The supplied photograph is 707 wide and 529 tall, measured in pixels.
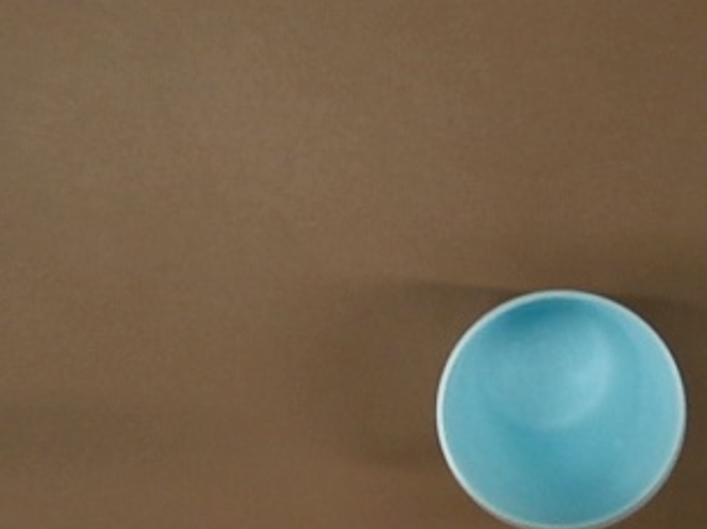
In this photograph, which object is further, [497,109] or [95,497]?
[95,497]

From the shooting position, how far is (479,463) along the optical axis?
11.76 inches

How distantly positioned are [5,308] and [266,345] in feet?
0.343

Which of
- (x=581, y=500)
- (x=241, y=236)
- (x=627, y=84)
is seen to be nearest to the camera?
(x=581, y=500)

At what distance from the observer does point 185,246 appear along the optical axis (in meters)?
0.364

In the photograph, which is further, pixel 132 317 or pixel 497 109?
pixel 132 317

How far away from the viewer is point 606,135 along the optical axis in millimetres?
337

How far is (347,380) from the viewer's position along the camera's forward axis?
1.173ft

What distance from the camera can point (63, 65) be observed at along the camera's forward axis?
14.43 inches

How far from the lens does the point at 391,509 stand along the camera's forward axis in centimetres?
35.8

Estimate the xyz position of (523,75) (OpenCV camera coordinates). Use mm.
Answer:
(64, -71, 341)

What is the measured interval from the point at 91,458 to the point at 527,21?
24.4 cm

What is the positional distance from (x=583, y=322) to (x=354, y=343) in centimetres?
9.0

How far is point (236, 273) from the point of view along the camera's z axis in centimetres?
36.1

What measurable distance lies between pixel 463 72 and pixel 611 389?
13.4 centimetres

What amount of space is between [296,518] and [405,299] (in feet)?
0.330

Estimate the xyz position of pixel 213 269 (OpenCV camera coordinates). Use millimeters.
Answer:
(-53, 3, 363)

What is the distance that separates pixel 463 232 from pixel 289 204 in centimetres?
6.8

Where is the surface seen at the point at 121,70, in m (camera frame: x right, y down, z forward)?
(-0.086, -0.072, 0.363)

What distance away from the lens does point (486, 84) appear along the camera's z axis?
34.3cm

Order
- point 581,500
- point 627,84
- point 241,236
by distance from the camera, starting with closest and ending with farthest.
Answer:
point 581,500 < point 627,84 < point 241,236

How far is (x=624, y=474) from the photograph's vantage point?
0.944 ft

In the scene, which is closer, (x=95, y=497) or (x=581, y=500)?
(x=581, y=500)
